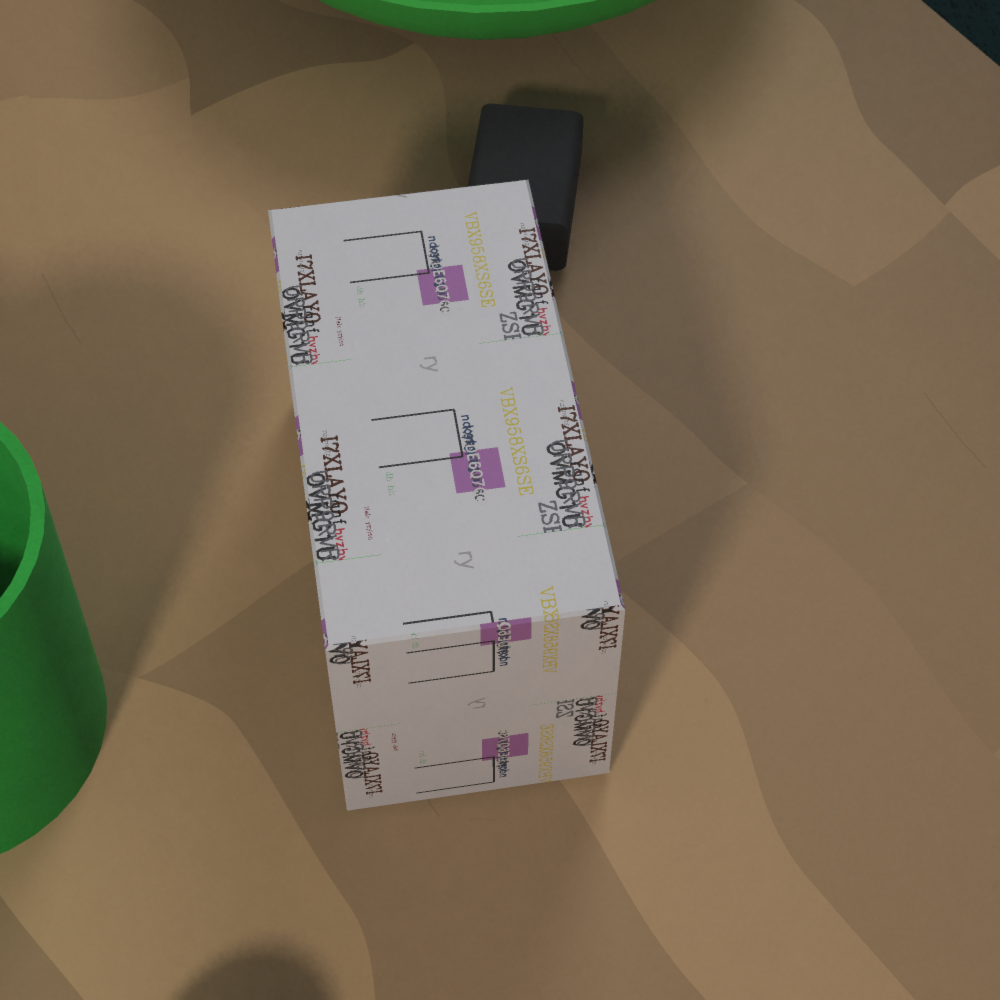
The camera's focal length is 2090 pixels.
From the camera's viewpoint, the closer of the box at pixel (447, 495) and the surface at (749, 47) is the box at pixel (447, 495).
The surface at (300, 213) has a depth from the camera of 19.5 inches.
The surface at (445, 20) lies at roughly 23.0 inches from the camera.
